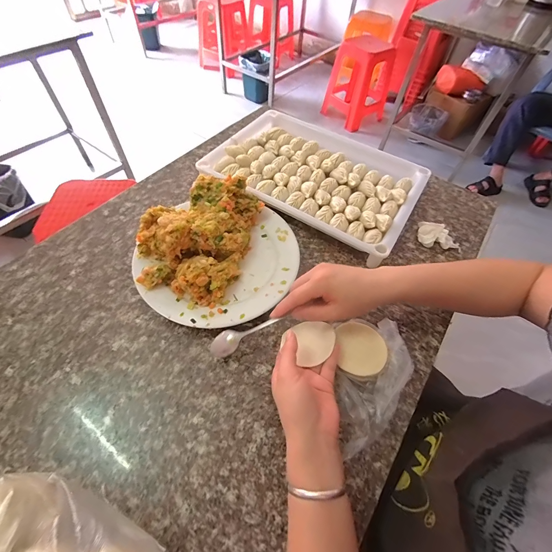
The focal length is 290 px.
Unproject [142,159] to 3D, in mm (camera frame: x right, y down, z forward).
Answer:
(-1095, -957, 2379)

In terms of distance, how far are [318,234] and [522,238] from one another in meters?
1.657

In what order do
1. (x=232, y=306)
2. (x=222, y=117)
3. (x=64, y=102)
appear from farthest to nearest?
1. (x=222, y=117)
2. (x=64, y=102)
3. (x=232, y=306)

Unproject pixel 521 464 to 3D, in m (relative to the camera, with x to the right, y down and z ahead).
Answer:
(0.206, 0.158, 0.243)

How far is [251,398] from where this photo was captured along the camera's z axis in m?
0.361

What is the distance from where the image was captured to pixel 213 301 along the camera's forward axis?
16.32 inches

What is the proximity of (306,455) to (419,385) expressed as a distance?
0.655 feet

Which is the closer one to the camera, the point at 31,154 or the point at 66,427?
the point at 66,427

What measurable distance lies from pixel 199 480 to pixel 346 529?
156mm

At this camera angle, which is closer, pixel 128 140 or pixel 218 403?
pixel 218 403

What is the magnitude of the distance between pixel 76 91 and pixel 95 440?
1.685 metres

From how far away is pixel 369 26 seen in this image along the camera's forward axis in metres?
2.096

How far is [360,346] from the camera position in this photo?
0.371 metres

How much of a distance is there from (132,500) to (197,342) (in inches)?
6.97

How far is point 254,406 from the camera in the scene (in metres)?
0.356

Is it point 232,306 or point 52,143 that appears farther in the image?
point 52,143

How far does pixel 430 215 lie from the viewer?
0.558 metres

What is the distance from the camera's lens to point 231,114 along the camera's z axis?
2276 mm

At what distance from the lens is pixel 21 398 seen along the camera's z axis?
0.346 metres

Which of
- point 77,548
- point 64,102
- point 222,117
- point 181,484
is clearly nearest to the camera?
point 77,548

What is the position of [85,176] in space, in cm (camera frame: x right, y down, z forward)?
(-107.0, -56.0, 162.9)

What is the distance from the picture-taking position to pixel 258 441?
0.335m

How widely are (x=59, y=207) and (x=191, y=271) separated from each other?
0.777m
